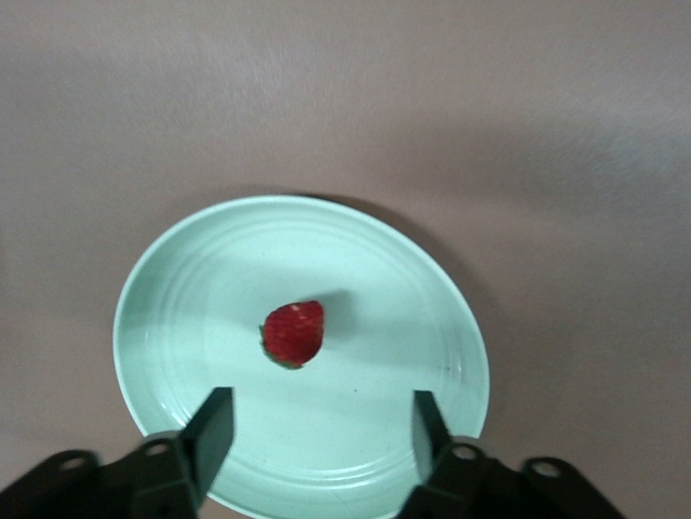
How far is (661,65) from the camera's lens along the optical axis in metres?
0.17

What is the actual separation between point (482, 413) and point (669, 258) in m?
0.12

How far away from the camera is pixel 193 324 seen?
238 millimetres

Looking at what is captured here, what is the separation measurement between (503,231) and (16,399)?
33.1 centimetres

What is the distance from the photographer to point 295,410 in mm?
249

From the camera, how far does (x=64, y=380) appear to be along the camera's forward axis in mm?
273

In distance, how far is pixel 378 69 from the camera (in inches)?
7.45

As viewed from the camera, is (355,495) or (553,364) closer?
(553,364)

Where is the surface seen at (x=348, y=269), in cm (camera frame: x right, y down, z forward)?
(0.0, 0.3, 21.6)

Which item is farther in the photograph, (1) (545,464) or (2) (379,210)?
(2) (379,210)

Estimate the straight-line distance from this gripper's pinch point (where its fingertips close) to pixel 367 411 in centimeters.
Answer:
8.4

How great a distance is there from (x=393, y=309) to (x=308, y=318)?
0.05 metres

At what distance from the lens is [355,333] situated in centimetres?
22.8

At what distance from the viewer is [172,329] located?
0.774ft

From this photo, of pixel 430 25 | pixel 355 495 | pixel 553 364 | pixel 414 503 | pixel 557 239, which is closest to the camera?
pixel 414 503

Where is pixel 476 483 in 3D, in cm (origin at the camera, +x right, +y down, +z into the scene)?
(3.1, 5.2, 9.9)

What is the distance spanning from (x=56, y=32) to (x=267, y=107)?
4.29 inches

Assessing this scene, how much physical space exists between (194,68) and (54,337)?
191mm

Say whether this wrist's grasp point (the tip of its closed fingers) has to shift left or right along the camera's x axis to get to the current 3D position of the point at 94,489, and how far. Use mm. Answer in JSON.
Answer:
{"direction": "left", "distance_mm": 52}

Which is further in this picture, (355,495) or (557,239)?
(355,495)

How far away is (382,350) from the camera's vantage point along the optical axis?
0.23 m

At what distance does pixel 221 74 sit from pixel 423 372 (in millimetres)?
183

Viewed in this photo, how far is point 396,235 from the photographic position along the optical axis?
0.18m

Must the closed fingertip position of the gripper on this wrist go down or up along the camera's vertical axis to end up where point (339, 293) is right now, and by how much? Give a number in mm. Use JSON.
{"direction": "up", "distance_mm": 47}

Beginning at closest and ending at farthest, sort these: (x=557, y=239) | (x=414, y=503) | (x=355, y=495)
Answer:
1. (x=414, y=503)
2. (x=557, y=239)
3. (x=355, y=495)

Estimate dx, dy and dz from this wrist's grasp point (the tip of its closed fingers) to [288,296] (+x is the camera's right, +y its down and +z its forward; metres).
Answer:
(-0.022, -0.045, 0.062)

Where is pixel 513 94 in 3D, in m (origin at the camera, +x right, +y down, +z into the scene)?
(0.073, -0.076, 0.186)
